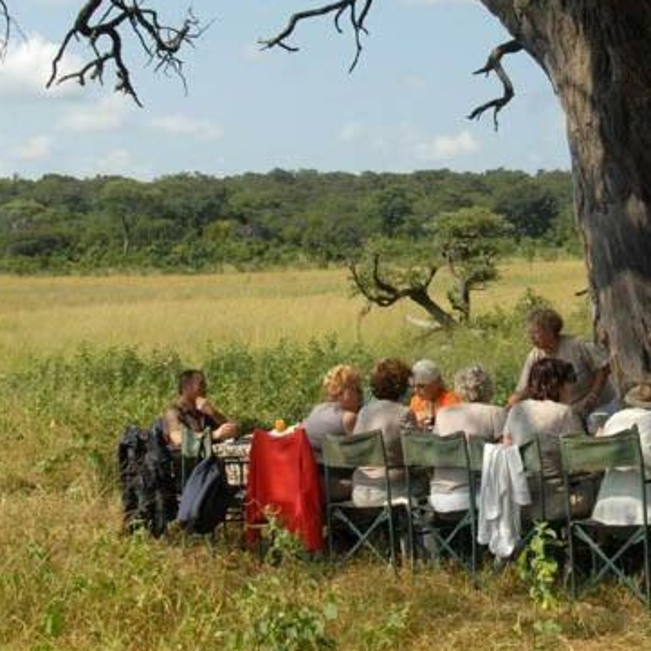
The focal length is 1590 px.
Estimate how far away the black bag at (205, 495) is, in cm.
721.5
